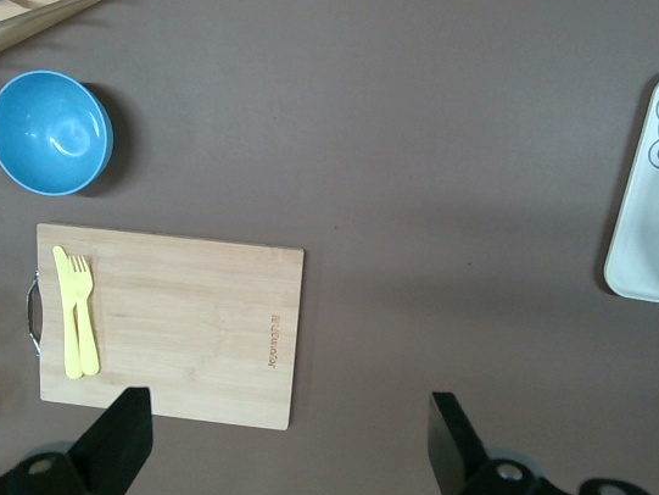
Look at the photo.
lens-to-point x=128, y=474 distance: 14 centimeters
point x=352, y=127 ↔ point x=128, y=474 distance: 47 centimeters
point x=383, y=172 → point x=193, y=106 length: 24 centimeters
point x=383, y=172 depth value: 56 centimeters
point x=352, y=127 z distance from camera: 55 centimeters
